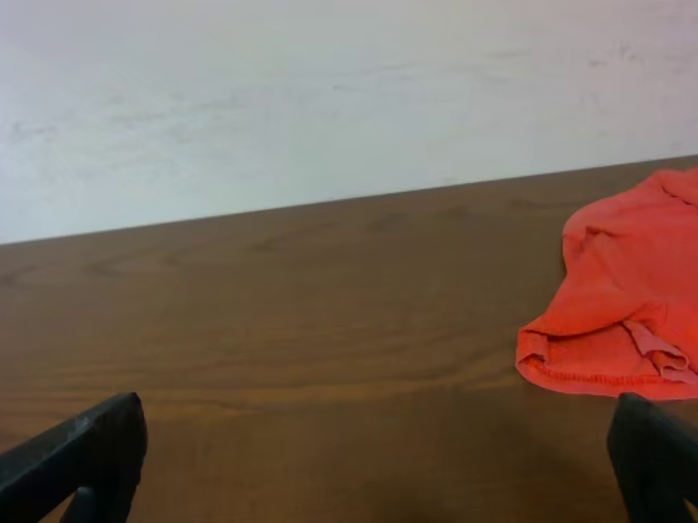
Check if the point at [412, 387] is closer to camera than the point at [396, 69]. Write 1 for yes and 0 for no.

1

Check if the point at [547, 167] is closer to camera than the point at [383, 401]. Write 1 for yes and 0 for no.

0

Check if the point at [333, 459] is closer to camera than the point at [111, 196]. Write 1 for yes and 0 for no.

1

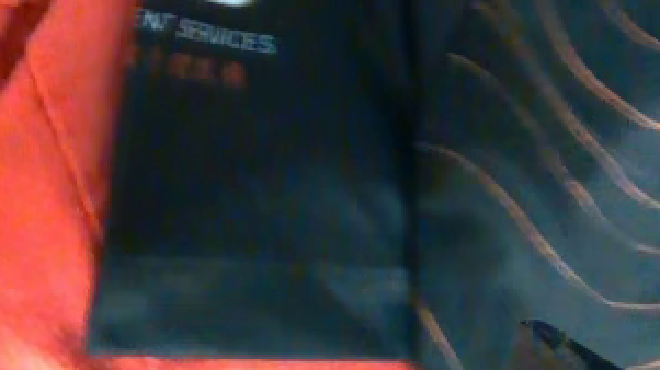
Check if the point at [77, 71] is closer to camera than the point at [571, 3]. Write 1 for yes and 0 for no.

1

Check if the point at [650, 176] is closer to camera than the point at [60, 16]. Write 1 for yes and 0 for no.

0

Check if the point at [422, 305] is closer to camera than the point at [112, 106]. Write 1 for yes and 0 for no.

0

